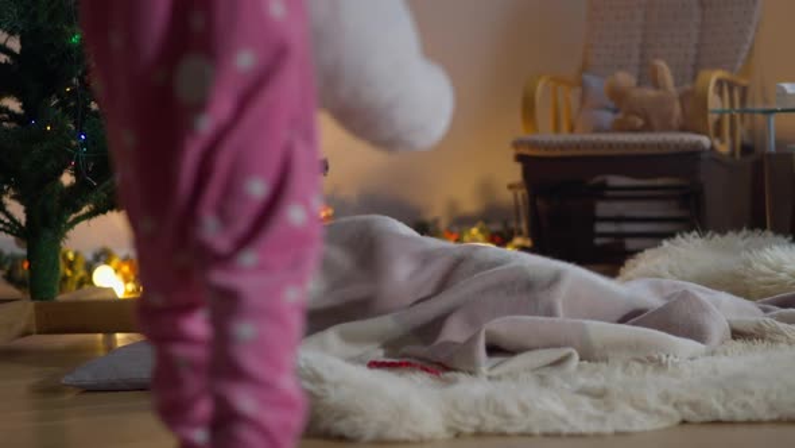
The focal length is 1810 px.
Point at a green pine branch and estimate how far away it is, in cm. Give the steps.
Position in the image: (94, 205)
Edges: (66, 230), (115, 185)
Apparent span = sqrt((115 - 66)**2 + (230 - 185)**2) = 67 px
Actual span ~ 14.0 cm
Distance from the camera = focal length * actual span / apparent span = 1810 * 14.0 / 67 = 378.2 cm
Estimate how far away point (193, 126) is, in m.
2.505
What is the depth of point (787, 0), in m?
5.749
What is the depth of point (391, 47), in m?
2.647
